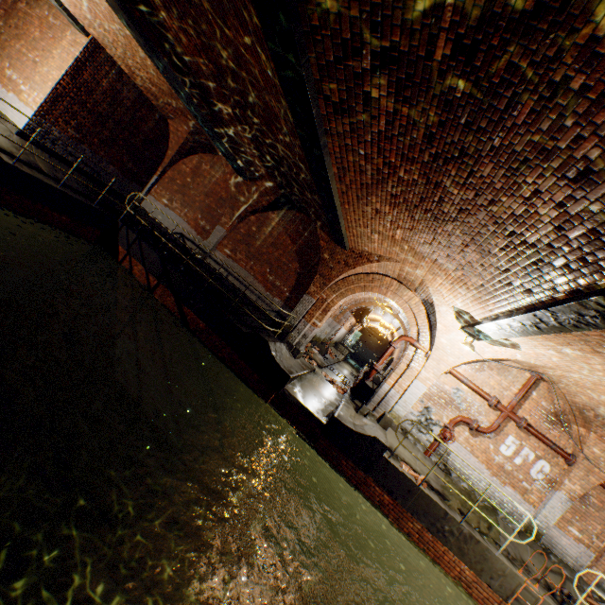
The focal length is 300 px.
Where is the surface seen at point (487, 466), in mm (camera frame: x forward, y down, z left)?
(9758, 5291, -5961)

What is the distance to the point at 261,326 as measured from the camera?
37.5ft

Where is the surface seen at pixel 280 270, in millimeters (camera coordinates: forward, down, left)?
(12367, -1295, 908)

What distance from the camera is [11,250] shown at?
31.2 feet

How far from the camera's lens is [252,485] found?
9.27 metres

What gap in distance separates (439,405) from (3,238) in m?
14.8

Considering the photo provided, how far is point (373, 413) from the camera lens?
10656 mm

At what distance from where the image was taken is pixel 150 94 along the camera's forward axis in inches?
456

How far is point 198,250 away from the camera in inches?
517

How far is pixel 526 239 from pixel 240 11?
5102mm

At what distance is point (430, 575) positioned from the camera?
7766 mm

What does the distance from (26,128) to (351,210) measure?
10.9m

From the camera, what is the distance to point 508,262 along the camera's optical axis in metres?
5.04

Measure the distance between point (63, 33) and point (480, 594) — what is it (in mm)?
20352

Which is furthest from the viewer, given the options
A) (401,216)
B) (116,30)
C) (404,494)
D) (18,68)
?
(18,68)

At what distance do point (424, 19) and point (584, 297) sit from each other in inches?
149

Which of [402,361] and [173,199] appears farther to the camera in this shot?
[173,199]

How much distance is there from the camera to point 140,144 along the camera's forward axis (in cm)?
1287

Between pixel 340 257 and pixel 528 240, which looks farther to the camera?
pixel 340 257

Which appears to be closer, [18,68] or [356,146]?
[356,146]

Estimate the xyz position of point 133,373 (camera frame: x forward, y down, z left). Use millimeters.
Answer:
(10562, 2492, 5892)

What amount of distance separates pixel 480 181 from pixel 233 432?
9087 millimetres

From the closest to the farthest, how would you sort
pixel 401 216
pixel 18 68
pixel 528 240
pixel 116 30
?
1. pixel 528 240
2. pixel 401 216
3. pixel 116 30
4. pixel 18 68
